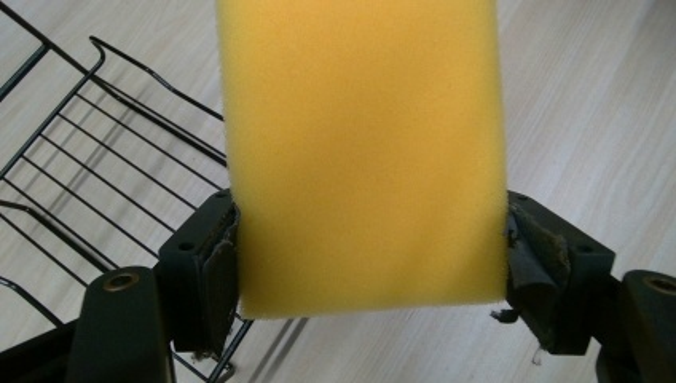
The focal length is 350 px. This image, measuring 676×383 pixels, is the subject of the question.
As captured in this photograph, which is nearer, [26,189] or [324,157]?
[324,157]

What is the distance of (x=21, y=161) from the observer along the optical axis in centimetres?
26.3

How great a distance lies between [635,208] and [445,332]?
0.14m

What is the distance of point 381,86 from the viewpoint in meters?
0.08

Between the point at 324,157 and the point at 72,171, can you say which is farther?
the point at 72,171

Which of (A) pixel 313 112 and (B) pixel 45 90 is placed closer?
(A) pixel 313 112

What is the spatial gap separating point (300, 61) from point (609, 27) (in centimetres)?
28.0

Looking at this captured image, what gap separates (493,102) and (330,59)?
42 mm

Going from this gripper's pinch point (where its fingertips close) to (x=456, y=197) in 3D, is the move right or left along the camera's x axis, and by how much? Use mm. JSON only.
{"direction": "right", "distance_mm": 19}

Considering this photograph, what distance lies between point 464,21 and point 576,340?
7.5 centimetres

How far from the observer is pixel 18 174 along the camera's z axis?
0.26m

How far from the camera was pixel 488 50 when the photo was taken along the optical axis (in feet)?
0.28

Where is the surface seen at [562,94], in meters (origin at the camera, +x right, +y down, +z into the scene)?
(0.157, -0.067, 0.239)

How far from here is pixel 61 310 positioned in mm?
230

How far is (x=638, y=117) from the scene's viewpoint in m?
0.23

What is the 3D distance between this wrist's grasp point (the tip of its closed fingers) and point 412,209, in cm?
3.0

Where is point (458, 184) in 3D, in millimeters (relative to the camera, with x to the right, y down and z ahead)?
(30, -2, 84)

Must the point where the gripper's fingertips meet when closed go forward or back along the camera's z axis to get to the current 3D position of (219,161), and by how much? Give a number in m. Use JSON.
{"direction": "forward", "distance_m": 0.133}

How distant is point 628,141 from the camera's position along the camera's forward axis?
0.23 meters

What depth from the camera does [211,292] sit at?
0.225ft

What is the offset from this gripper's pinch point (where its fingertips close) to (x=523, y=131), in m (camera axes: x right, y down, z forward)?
(0.117, -0.047, 0.121)

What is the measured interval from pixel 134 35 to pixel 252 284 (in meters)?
0.29

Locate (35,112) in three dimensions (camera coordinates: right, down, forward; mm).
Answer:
(-239, -62, 273)

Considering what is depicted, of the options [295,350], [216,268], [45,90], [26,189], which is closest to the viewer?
[216,268]

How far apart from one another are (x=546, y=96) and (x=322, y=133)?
0.22 metres

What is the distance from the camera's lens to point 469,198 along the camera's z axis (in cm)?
8.4

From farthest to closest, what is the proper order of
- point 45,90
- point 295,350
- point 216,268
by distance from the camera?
point 45,90 > point 295,350 > point 216,268
